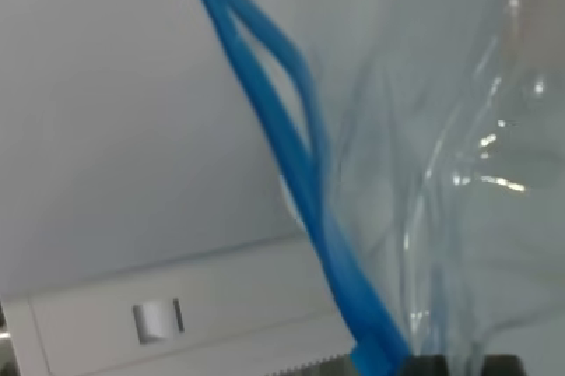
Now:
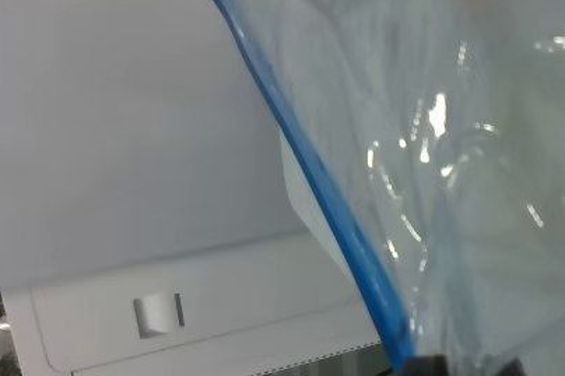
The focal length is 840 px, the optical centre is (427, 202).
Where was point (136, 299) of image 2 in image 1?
[135, 305]
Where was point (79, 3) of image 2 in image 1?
[71, 11]
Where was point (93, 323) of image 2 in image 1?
[92, 330]
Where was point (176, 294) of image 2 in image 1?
[175, 300]
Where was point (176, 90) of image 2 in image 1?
[170, 95]
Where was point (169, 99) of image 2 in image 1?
[163, 105]
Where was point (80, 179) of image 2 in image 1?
[76, 186]
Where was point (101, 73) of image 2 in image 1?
[94, 80]
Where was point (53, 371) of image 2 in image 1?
out of view
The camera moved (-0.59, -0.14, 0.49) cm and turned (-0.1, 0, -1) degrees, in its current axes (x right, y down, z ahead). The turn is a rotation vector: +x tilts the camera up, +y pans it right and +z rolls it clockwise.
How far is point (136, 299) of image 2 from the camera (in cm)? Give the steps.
Same point in image 1: (135, 305)
Lens distortion: small
Corrected for the turn = (135, 305) rotated by (0.1, 0, 1) degrees = (133, 298)
Shift in x = 133 − 136 = -3 px, too small to triangulate
Depth by eye ≈ 159.0 cm
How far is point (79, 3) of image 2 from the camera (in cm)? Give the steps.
Same point in image 1: (71, 11)
Lens distortion: small
Corrected for the turn = (71, 11) rotated by (0.1, 0, 1) degrees = (74, 3)
Shift in x = 74 − 79 = -5 px, too small to triangulate
Depth by eye ≈ 76.2 cm
